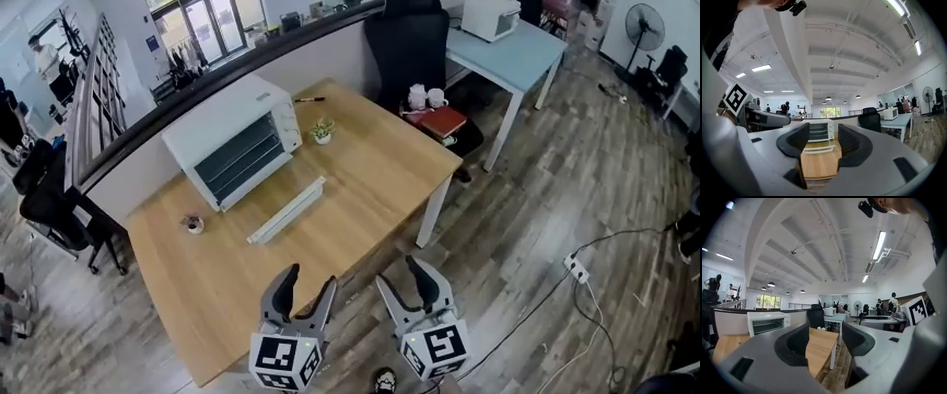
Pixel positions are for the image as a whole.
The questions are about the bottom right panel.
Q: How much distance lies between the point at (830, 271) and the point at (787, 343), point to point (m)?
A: 4.58
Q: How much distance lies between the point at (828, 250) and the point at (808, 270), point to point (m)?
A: 2.33
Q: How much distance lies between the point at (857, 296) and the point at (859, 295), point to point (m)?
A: 0.16
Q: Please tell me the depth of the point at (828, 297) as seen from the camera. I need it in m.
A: 5.89
